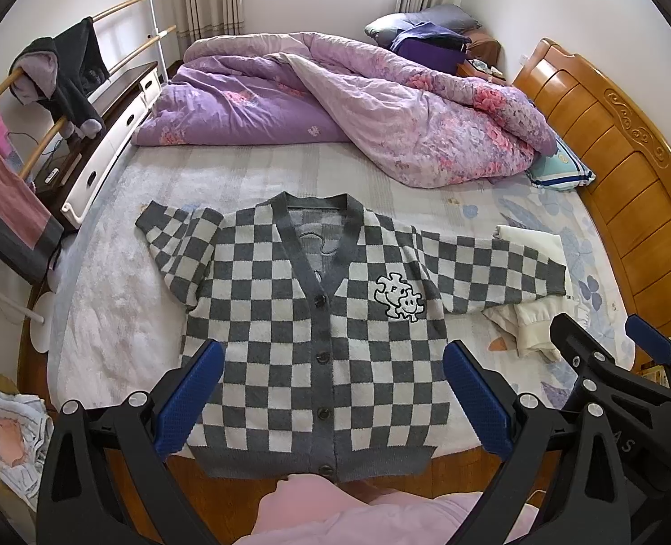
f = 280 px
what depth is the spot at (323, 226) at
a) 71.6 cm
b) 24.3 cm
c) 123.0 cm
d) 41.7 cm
a) 71.6 cm
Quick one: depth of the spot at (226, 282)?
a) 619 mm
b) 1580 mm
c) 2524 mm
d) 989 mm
a) 619 mm
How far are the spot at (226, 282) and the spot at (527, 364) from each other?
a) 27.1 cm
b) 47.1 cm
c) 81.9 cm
c) 81.9 cm
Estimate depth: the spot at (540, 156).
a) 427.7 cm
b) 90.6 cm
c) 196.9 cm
b) 90.6 cm
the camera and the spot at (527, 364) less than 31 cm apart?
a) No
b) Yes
a) No
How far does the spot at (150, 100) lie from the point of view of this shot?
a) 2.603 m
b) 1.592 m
b) 1.592 m
